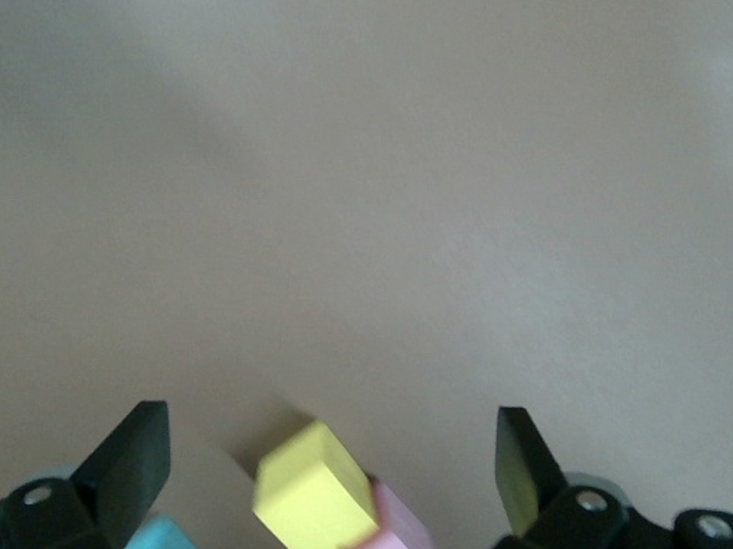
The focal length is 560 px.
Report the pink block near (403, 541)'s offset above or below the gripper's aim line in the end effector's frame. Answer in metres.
The TCP, moving up or down in the gripper's own frame to center on the pink block near (403, 541), needs to go 0.184 metres down.
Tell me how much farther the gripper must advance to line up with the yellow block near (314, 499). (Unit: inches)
Still 7.8 inches.
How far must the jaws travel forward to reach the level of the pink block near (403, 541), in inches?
Approximately 8.5 inches.
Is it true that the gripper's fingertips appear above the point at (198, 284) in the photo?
No.
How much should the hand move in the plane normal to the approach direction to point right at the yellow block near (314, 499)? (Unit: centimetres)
Move 2.7 centimetres to the left and 14.1 centimetres down.
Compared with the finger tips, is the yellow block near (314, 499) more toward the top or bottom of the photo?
The yellow block near (314, 499) is closer to the bottom edge than the finger tips.
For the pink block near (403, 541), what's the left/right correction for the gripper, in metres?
Probably 0.035 metres to the right.
